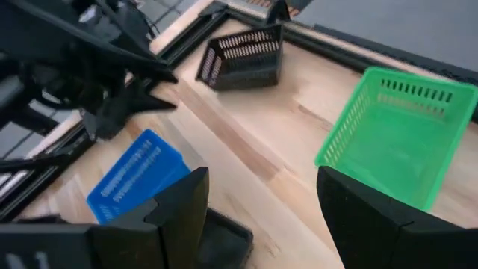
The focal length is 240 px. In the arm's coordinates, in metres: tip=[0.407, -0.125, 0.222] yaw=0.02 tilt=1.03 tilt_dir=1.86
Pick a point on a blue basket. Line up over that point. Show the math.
Blue basket: pixel (138, 175)
Spot straight below the gripper: (330, 257)
Gap right in the picture ≈ -0.310 m
Gap up in the picture ≈ 0.149 m
Picture right, in the arm's axes = (cos(yaw), sin(yaw)) = (cos(0.02), sin(0.02)) = (1.000, 0.020)
Picture up, in the arm's axes = (-sin(yaw), cos(yaw)) = (-0.020, 1.000)
Move = gap right × picture right + gap up × picture up = -0.310 × (1.000, 0.020) + 0.149 × (-0.020, 1.000) = (-0.313, 0.143) m
New position = tip + move = (0.407, -0.125) + (-0.313, 0.143) = (0.094, 0.018) m
Length of the move = √((-0.313)² + 0.143²) = 0.344 m
Lined up to begin with (within 0.02 m)? 0.344 ≥ 0.02, so no
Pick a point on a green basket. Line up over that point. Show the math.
Green basket: pixel (400, 134)
Spot straight below the gripper: (330, 257)
Gap right in the picture ≈ 0.119 m
Gap up in the picture ≈ 0.139 m
Picture right, in the arm's axes = (cos(yaw), sin(yaw)) = (cos(0.02), sin(0.02)) = (1.000, 0.020)
Picture up, in the arm's axes = (-sin(yaw), cos(yaw)) = (-0.020, 1.000)
Move = gap right × picture right + gap up × picture up = 0.119 × (1.000, 0.020) + 0.139 × (-0.020, 1.000) = (0.116, 0.141) m
New position = tip + move = (0.407, -0.125) + (0.116, 0.141) = (0.523, 0.016) m
Length of the move = √(0.116² + 0.141²) = 0.183 m
Lined up to begin with (within 0.02 m)? 0.183 ≥ 0.02, so no
